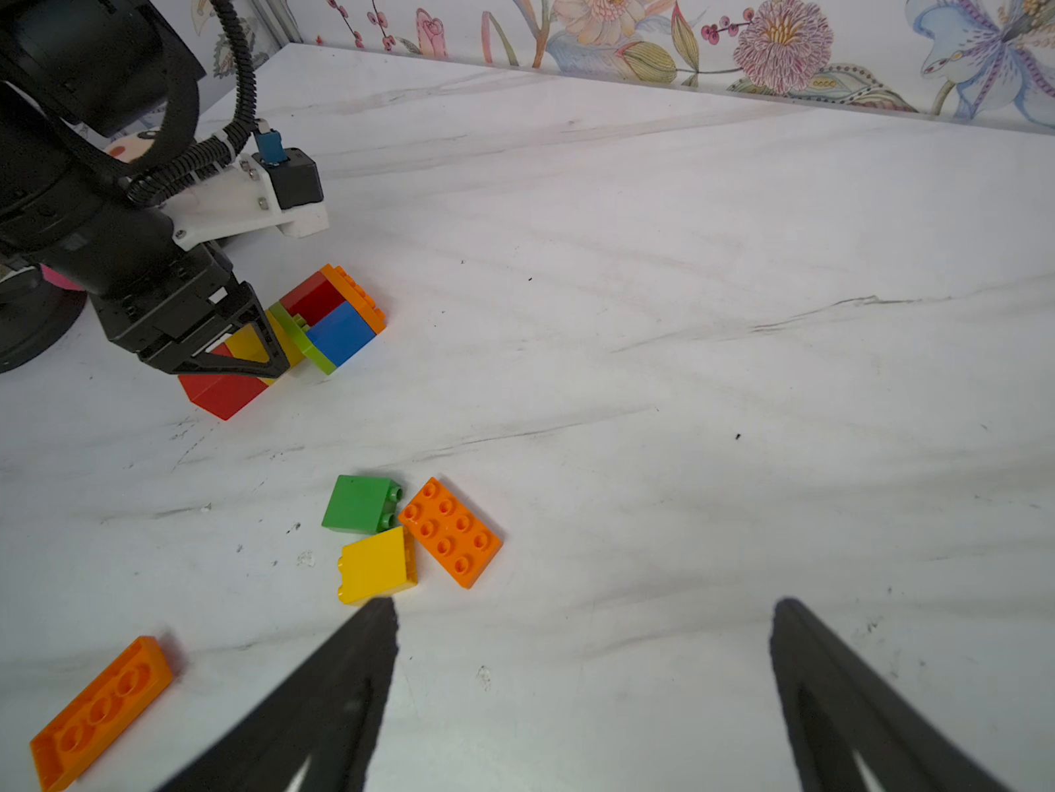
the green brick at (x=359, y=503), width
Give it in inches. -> approximately 1.7 inches
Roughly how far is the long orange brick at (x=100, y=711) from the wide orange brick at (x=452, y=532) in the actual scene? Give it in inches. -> approximately 8.4 inches
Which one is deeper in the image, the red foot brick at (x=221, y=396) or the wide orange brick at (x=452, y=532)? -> the red foot brick
